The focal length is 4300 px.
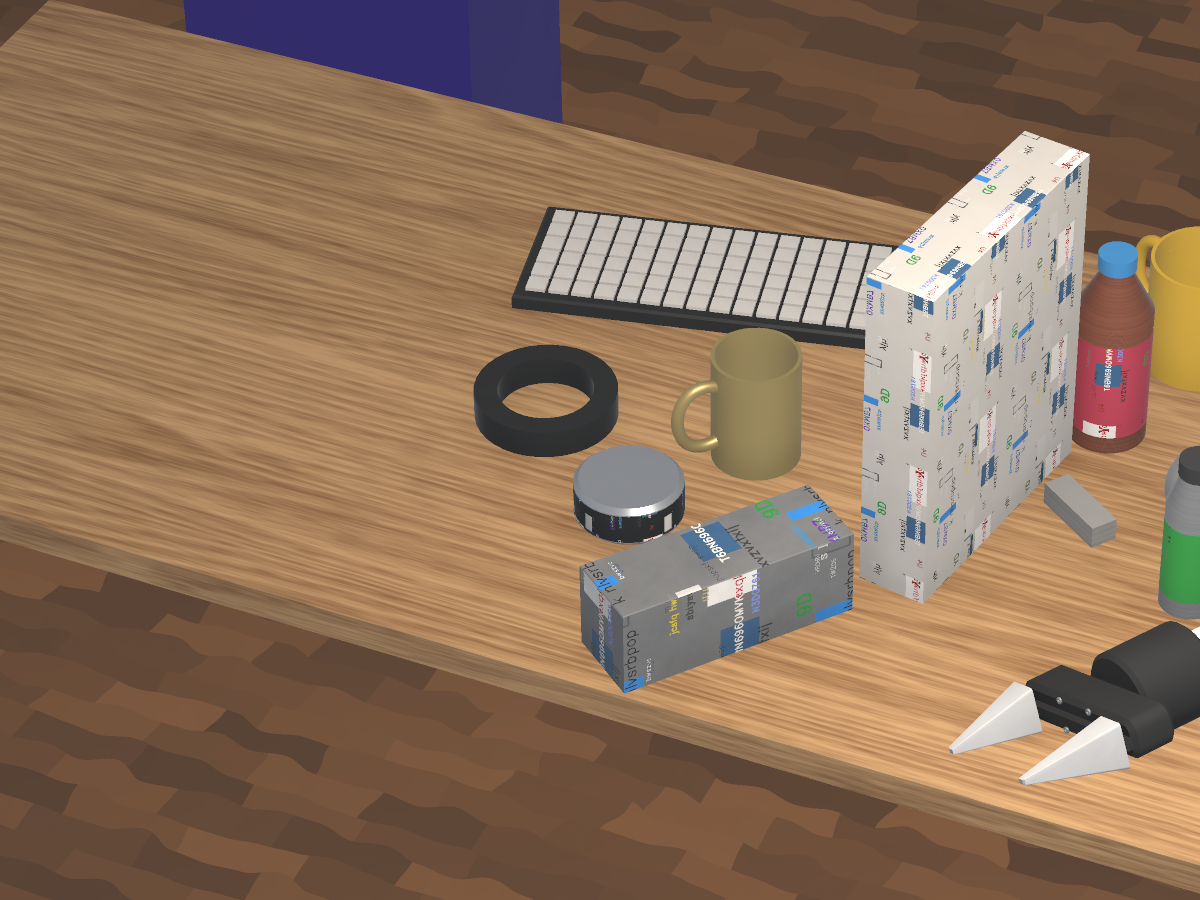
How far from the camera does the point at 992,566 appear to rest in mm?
3219

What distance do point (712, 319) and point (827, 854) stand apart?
2.476ft

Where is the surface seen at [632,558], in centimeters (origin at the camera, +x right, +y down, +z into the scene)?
(2.4, 7.9, 311.9)

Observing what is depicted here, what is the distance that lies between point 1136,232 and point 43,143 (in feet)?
5.05

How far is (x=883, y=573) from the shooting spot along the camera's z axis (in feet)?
10.48

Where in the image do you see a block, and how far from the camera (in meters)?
[1080, 510], 3.240 meters

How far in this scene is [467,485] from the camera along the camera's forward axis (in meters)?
3.31

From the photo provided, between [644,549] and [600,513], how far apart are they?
0.365ft

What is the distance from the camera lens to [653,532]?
3240mm

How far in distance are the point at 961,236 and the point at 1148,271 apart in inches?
18.74

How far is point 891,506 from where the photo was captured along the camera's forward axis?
314.9cm

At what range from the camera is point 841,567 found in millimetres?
3151

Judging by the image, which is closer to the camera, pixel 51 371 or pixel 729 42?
pixel 51 371

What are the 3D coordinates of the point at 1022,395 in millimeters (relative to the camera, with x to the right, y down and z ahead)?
(315, -41, 3205)

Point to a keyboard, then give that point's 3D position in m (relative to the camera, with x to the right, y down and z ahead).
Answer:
(699, 276), at (0.081, -0.141, 3.487)

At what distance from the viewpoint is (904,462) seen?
311.7 cm

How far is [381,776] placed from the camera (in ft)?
13.48

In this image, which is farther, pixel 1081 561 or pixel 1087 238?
pixel 1087 238

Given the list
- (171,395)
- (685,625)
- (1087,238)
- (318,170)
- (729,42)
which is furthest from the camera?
(729,42)
